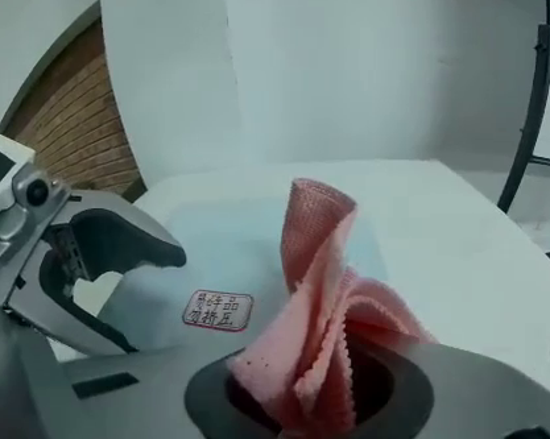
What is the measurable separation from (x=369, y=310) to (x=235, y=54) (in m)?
0.672

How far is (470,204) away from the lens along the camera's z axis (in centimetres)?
24.3

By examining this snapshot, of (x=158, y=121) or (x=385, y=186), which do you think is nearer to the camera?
(x=385, y=186)

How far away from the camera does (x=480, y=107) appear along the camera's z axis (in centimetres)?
38.8

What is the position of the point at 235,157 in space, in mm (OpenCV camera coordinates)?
(-108, -163, 528)

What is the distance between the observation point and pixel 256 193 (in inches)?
15.53

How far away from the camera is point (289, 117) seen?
0.589 m

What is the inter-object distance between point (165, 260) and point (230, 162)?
16.57 inches

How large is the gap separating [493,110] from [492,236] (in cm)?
62.4

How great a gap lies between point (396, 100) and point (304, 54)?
0.311 meters

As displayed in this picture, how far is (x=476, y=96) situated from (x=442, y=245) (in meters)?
0.647

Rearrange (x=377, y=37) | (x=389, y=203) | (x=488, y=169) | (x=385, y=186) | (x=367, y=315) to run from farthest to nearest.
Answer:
(x=488, y=169), (x=377, y=37), (x=385, y=186), (x=389, y=203), (x=367, y=315)

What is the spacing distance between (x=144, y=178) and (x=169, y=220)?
39.0 cm

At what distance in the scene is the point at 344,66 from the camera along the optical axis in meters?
0.465

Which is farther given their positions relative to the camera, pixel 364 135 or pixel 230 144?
pixel 364 135

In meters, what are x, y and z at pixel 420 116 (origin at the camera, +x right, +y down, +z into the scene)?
(0.447, -0.340, 0.483)

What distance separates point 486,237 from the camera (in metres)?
0.180

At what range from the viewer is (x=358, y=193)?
335 millimetres

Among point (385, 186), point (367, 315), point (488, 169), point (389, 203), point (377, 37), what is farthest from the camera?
point (488, 169)

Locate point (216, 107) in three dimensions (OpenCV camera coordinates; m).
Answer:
(-0.150, -0.269, 0.457)

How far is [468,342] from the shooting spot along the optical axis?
103 mm

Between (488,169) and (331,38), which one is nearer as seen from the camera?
(331,38)

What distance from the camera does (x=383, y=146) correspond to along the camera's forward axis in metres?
0.573
